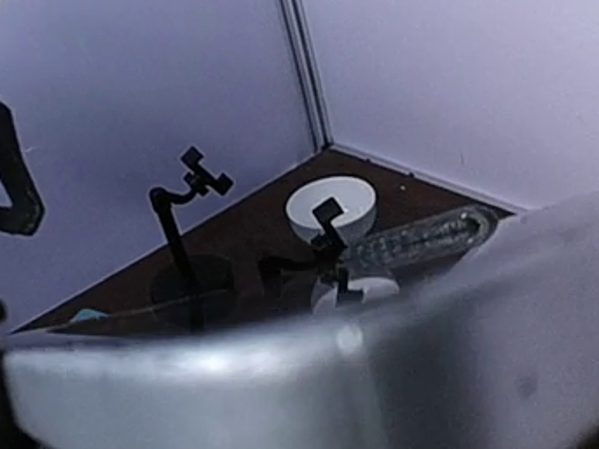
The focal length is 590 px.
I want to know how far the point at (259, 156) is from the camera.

1018 mm

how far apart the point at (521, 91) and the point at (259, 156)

474 mm

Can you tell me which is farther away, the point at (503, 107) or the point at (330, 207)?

the point at (503, 107)

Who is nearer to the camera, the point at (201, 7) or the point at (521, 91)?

the point at (521, 91)

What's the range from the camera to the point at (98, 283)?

845 mm

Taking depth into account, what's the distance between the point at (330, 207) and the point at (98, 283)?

448 mm

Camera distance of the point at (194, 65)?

881 mm

